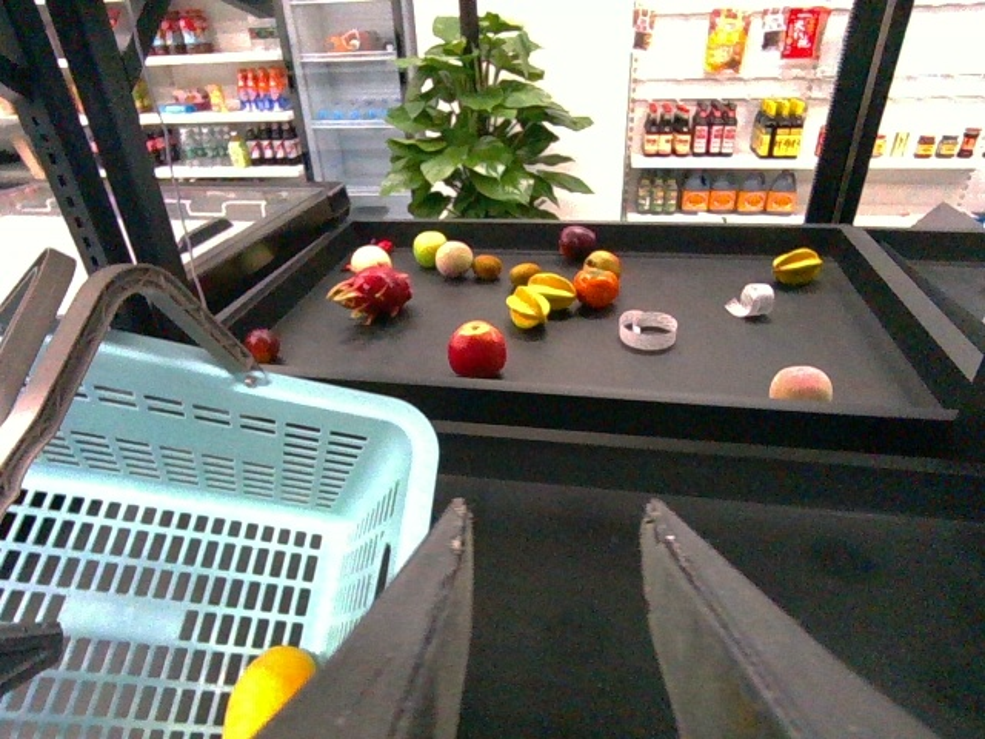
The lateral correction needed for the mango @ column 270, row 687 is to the left.
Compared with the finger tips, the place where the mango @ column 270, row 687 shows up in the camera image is lower.
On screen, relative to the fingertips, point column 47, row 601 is lower.
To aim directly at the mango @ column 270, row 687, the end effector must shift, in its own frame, down.
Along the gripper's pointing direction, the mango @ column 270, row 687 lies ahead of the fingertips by 0.184 m.
